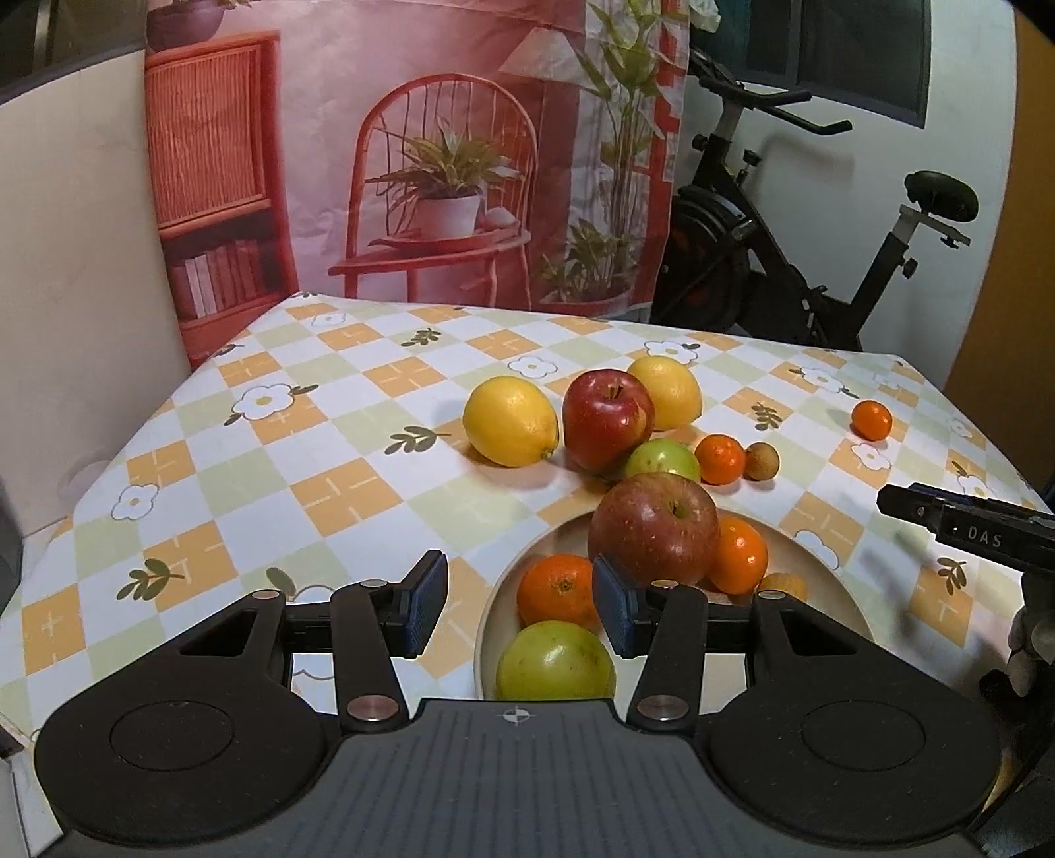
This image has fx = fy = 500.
Operator: Would a stick that only spans the distance from the camera to the green apple seen at <554, 659> be long enough to touch the lemon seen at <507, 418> from the camera?
Robot: no
Operator: Which of the lemon or the green apple seen at <554, 659> would a wiper moving upward from the image's bottom border reach sooner?
Robot: the green apple
